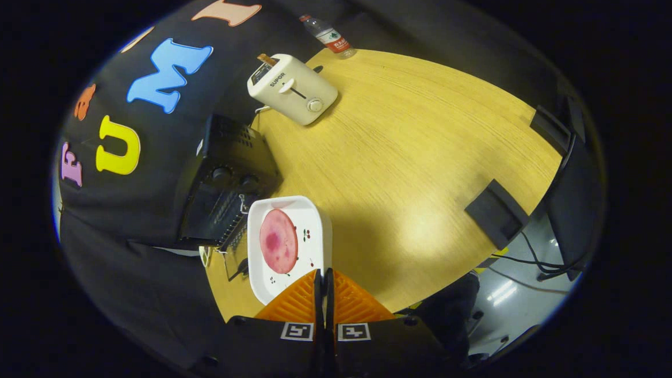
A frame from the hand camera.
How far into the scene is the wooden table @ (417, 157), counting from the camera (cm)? Around 25.1 cm.
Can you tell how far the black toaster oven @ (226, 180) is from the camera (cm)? Roughly 32.1 cm.
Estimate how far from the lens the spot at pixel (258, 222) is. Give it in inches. It's roughly 8.8 in from the lens.
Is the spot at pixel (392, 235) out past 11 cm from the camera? yes
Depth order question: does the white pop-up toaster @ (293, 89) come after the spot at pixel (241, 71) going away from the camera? no
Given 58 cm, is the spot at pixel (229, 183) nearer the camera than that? yes
